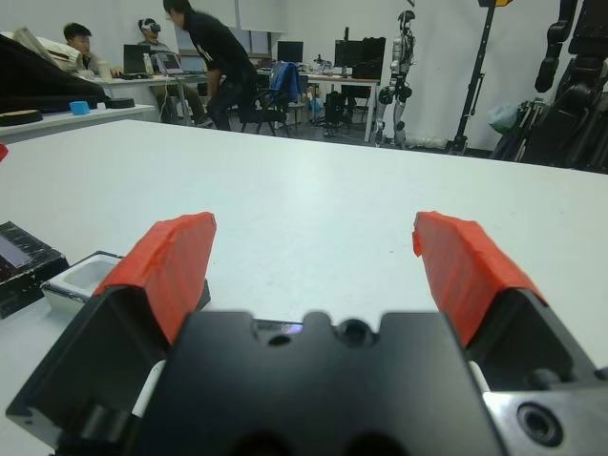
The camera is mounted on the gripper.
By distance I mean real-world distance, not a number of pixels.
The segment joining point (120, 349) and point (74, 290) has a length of 163 mm.
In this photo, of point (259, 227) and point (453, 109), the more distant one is point (453, 109).
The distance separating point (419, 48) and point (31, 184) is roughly 2964 mm.
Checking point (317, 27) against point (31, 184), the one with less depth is point (31, 184).
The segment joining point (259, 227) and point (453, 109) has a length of 2911 mm.
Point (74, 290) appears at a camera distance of 191 mm.
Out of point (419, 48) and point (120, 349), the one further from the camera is point (419, 48).
